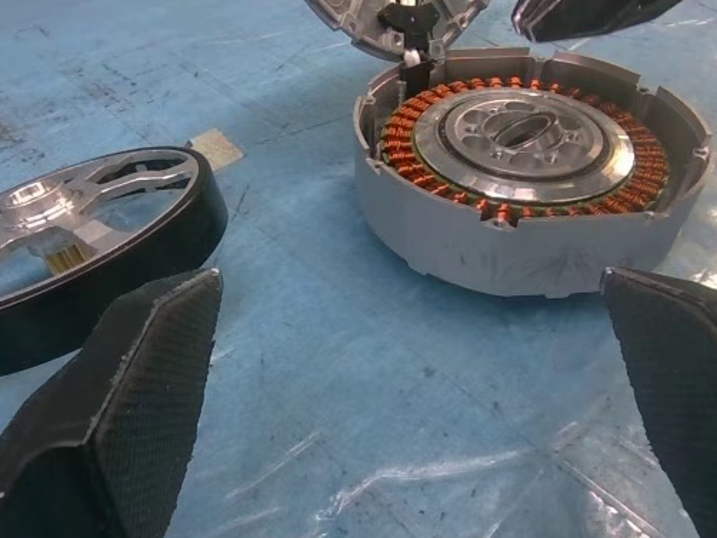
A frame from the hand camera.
The image puts the surface at x=699, y=117 at a depth of 15 cm.
The camera sees the surface at x=580, y=276 at a depth of 13 cm.
The distance between the lens and the surface at x=432, y=407 is 13 cm.
The surface at x=714, y=280 and the surface at x=432, y=407 sit about 9 cm from each other.
Of the surface at x=420, y=260 and the surface at x=143, y=504, the one with the larger depth is the surface at x=420, y=260.
